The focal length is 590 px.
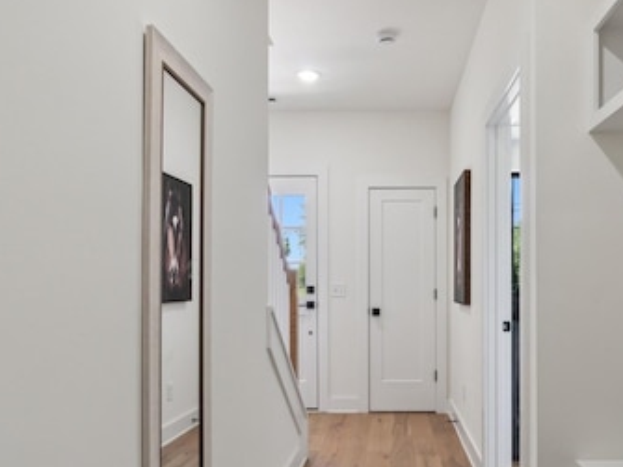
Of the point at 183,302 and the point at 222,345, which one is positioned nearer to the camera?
the point at 183,302

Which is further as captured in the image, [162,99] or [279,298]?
[279,298]

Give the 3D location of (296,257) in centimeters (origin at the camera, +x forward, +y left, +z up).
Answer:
(510, 11, -22)

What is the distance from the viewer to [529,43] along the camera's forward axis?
2.13 meters

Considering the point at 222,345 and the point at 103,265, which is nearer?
the point at 103,265

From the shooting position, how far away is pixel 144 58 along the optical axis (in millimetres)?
1422

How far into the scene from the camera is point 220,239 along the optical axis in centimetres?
204

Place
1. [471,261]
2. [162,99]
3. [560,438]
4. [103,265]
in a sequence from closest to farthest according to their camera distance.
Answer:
[103,265]
[162,99]
[560,438]
[471,261]

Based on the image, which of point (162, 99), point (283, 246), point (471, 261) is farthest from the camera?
point (283, 246)

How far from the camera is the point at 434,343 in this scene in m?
4.86

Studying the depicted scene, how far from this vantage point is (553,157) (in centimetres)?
197

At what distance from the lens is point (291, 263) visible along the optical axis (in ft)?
16.7

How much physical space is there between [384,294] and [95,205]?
13.0 feet

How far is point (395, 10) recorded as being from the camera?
3.29m

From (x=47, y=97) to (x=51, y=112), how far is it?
0.02 metres

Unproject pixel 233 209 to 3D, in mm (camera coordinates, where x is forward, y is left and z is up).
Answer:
(2225, 275, 82)

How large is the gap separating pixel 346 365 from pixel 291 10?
285cm

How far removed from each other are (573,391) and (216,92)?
1.57 m

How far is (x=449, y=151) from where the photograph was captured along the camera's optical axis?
4.95 meters

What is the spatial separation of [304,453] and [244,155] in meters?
1.87

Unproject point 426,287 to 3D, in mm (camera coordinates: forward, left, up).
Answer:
(4911, -987, -461)

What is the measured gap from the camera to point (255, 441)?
2368 millimetres

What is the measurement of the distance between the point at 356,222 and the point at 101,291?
12.9 feet
